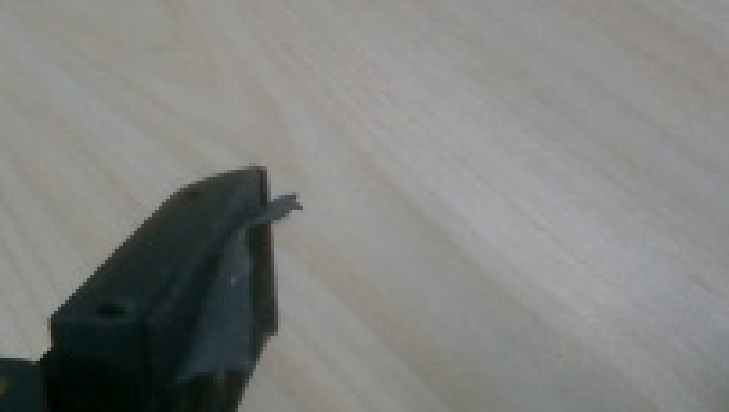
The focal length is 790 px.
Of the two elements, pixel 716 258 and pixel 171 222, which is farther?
pixel 716 258

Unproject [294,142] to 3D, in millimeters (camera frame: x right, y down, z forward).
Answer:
(-13, -13, 157)

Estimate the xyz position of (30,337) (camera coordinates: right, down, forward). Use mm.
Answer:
(-57, 22, 144)

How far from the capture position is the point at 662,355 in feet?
0.40

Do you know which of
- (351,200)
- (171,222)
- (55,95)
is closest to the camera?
(171,222)

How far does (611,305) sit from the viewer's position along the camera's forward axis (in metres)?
0.13

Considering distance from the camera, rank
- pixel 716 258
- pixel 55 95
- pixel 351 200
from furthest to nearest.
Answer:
pixel 55 95 → pixel 351 200 → pixel 716 258

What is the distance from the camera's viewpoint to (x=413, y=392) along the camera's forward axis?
0.13 meters

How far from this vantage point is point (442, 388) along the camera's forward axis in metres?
0.13

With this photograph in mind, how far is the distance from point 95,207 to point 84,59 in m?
0.04

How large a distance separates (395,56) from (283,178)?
1.35 inches

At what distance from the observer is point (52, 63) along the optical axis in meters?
0.18

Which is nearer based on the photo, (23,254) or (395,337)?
(395,337)

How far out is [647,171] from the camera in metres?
0.14

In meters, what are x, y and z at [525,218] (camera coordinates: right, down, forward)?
(0.029, 0.002, 0.137)

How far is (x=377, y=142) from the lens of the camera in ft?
0.50

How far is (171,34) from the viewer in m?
0.18

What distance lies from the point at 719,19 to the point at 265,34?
0.10m

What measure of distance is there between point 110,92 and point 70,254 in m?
0.04

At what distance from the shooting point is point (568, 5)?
15.6cm

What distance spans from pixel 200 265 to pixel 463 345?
64 mm

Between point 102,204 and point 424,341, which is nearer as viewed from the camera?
point 424,341

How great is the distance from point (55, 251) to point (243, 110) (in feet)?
0.15
